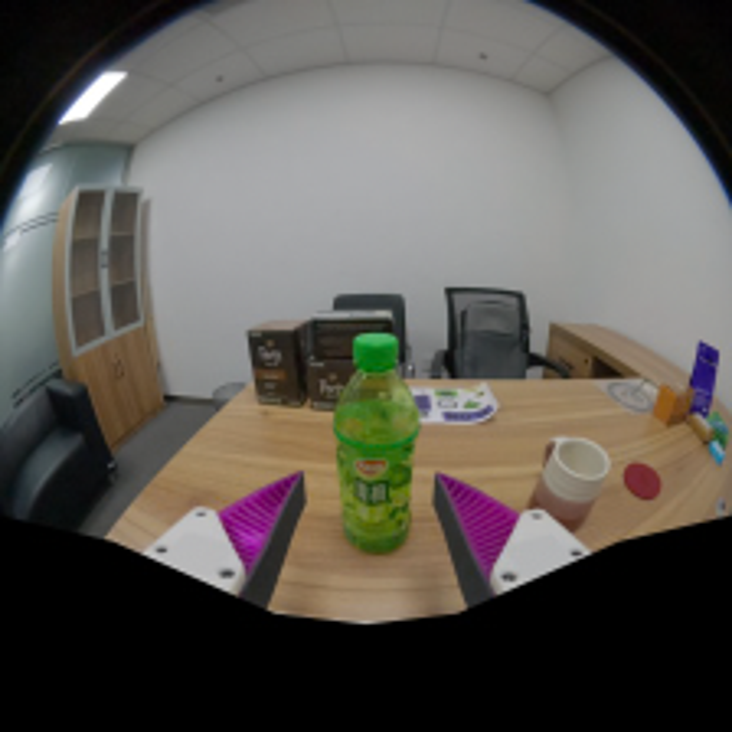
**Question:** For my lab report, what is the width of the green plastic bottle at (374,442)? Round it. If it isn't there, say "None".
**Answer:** ~5 cm.

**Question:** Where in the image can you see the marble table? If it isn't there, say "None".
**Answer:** None

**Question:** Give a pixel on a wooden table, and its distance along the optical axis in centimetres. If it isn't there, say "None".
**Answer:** (230,459), 40 cm

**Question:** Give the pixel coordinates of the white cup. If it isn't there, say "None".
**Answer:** (576,482)

